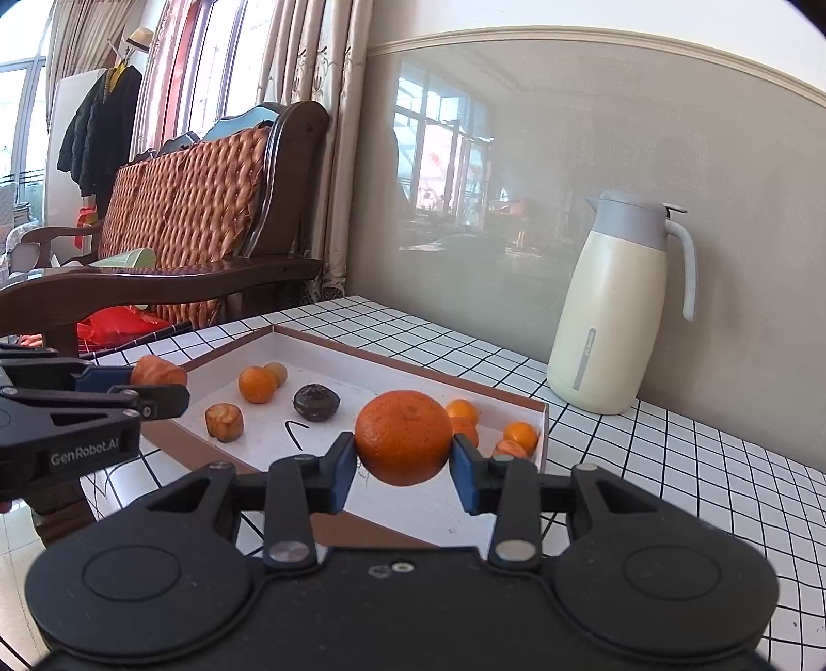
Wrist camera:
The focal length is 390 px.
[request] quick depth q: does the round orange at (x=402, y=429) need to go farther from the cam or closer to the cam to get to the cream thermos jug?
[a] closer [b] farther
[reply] b
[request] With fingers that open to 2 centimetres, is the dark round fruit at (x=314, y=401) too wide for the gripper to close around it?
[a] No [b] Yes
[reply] b
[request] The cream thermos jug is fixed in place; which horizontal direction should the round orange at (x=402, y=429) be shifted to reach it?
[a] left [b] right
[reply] b
